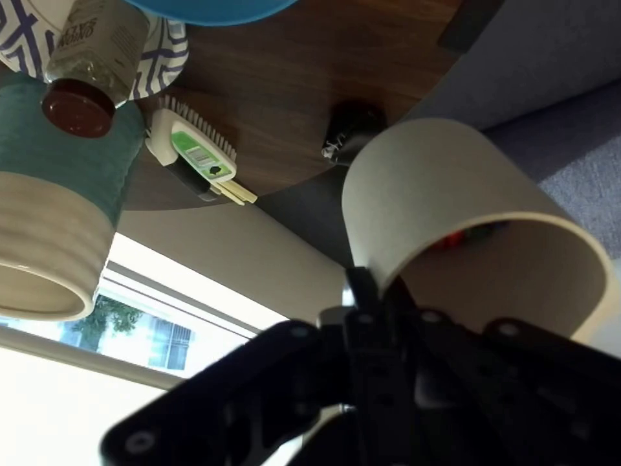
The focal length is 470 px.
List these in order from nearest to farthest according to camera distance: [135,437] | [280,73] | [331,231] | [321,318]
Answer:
[135,437]
[321,318]
[280,73]
[331,231]

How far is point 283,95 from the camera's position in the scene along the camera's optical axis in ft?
1.441

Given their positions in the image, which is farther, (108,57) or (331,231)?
(331,231)

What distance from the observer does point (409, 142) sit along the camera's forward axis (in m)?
0.178

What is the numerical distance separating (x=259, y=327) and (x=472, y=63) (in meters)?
0.965

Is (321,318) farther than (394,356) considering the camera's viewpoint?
Yes

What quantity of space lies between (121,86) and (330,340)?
27.7 centimetres

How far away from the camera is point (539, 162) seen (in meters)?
1.249

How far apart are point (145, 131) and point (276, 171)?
5.85 inches

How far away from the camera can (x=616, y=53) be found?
1184 mm

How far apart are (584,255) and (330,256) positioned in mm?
1515

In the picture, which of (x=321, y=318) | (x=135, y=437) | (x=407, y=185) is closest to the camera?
(x=135, y=437)

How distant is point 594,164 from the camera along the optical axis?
1170mm

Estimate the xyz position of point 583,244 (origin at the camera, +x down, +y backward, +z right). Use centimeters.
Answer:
(0.4, -15.4, 8.6)

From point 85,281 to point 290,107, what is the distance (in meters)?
0.241

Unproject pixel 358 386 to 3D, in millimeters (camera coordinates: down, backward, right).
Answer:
(30, -93, 9)

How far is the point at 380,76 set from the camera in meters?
0.416

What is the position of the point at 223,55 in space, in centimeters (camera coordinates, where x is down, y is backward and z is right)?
(-15.1, -40.3, -7.5)

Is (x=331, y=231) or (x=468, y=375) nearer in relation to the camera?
(x=468, y=375)

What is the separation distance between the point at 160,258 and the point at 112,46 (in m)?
0.907

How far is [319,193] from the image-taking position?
1379 mm

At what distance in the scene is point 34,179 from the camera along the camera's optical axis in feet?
1.149

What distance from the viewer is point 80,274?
14.13 inches
